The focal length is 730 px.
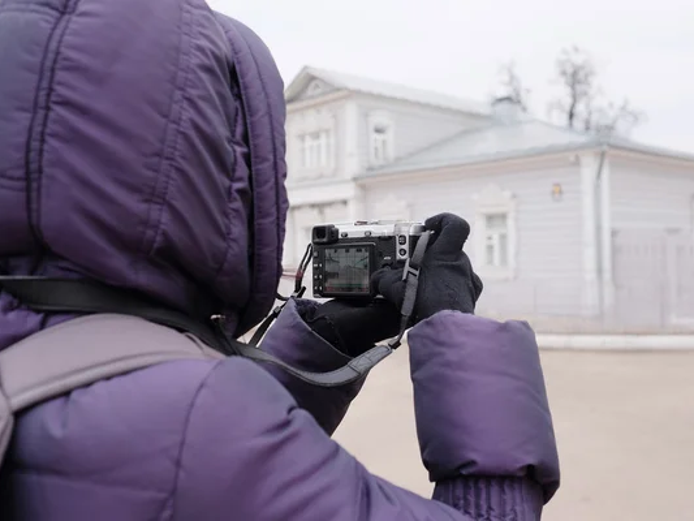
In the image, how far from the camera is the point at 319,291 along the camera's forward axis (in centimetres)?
171

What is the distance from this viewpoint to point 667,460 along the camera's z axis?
449 cm

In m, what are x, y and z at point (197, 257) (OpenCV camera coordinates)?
(-0.18, 0.00, 0.89)

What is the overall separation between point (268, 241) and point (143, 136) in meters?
0.22

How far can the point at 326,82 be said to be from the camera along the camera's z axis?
637 inches

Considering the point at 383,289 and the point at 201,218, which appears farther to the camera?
the point at 383,289

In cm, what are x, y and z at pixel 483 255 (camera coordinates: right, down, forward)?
(255, -8, 1371)

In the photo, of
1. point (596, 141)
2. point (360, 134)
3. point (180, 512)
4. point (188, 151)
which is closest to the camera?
point (180, 512)

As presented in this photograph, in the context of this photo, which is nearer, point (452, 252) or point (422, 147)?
point (452, 252)

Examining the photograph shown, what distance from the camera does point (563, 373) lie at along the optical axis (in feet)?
26.0

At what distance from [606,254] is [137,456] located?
12.1 meters

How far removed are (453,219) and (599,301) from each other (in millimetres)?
11440

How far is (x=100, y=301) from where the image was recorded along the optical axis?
33.9 inches

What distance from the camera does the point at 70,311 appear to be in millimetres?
856

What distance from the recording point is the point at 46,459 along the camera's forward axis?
2.45 ft

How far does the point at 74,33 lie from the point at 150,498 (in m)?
0.53

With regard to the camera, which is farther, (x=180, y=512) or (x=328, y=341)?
(x=328, y=341)

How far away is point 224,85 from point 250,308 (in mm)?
306

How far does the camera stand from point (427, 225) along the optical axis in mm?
1373

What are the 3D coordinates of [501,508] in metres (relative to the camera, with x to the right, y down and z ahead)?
(0.19, 0.31, 0.91)

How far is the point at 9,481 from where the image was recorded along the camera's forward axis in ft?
2.51

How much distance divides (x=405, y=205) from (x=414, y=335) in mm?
14043

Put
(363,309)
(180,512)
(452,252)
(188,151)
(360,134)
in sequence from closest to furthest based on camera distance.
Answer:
1. (180,512)
2. (188,151)
3. (452,252)
4. (363,309)
5. (360,134)
